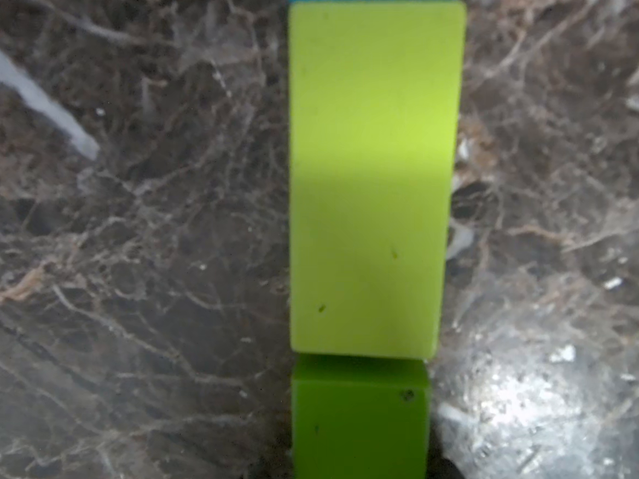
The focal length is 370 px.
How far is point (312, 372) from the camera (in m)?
0.077
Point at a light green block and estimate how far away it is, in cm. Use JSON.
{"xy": [376, 55], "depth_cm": 6.3}
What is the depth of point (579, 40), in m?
0.073
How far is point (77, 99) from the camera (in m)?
0.082
